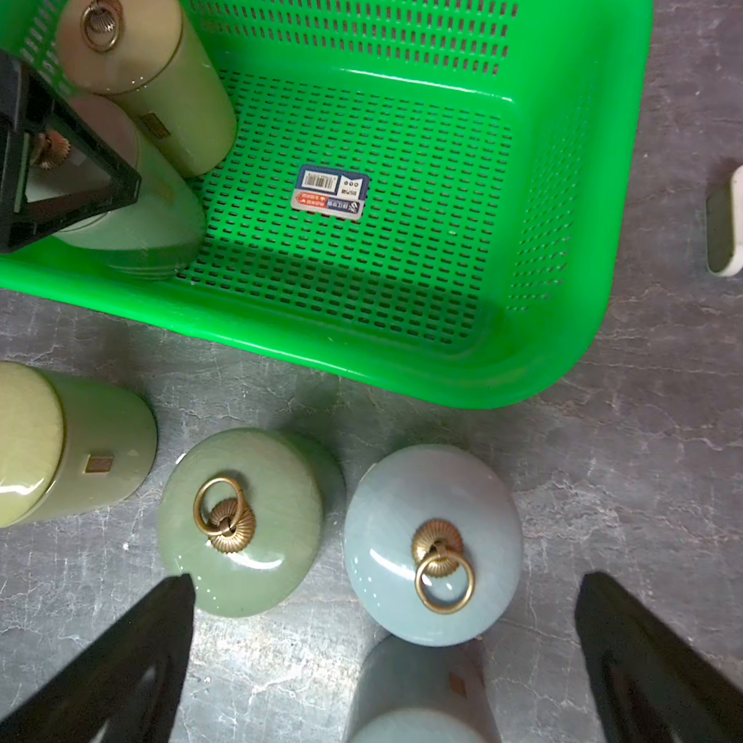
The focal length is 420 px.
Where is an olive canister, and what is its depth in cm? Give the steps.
Pixel: (251, 486)
Edges: (166, 486), (317, 552)
Span in pixels = √((317 - 166)² + (552 - 486)²) = 165 px
Real span ≈ 7.8 cm
Depth = focal length × real span / span in pixels = 420 × 7.8 / 165 = 19.9 cm
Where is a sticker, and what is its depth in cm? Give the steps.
Pixel: (330, 192)
Edges: (295, 185), (366, 198)
Span in pixels = √((366 - 295)² + (198 - 185)²) = 72 px
Real span ≈ 5.5 cm
Depth = focal length × real span / span in pixels = 420 × 5.5 / 72 = 32.1 cm
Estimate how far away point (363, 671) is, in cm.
24.3
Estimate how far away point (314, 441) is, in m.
0.280
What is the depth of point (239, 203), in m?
0.322
